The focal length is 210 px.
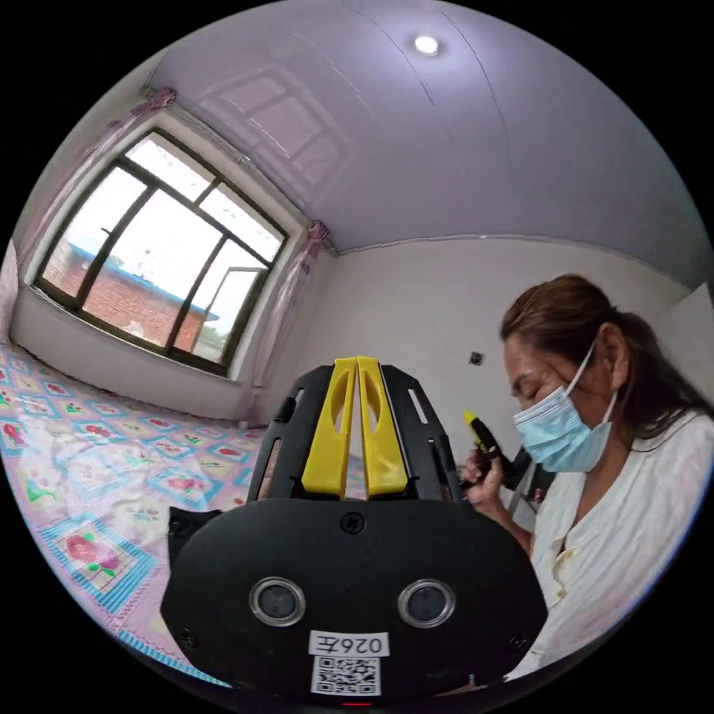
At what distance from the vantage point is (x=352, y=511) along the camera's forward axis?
4.9cm

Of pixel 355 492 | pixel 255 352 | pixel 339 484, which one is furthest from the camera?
pixel 255 352

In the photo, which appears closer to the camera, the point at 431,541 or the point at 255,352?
the point at 431,541

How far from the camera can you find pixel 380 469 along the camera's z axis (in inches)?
2.66

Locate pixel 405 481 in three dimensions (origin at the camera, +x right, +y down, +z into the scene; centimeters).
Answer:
(1.5, 4.0, 6.4)

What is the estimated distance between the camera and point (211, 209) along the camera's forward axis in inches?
57.41

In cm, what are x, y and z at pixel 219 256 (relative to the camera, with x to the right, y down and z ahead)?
(-148.6, -111.9, 173.7)

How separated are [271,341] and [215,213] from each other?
1.537m

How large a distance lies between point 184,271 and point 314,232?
5.249 feet

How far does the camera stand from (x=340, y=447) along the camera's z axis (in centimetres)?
7.4

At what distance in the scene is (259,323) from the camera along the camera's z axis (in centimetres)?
210.7

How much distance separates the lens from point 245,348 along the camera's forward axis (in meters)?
2.040

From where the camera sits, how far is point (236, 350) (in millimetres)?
2090

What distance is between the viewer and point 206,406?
66.14 inches

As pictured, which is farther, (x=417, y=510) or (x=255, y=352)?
(x=255, y=352)

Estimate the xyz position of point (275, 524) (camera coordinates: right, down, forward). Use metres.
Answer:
(-0.023, 0.043, 0.043)

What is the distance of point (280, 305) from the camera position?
2169 mm

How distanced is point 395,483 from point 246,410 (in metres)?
2.318

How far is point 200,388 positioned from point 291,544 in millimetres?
2195

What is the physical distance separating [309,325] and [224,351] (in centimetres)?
110.8

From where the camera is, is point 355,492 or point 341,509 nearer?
point 341,509

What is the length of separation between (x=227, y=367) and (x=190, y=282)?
0.967m

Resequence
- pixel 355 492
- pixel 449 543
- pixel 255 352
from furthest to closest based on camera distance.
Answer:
pixel 255 352, pixel 355 492, pixel 449 543
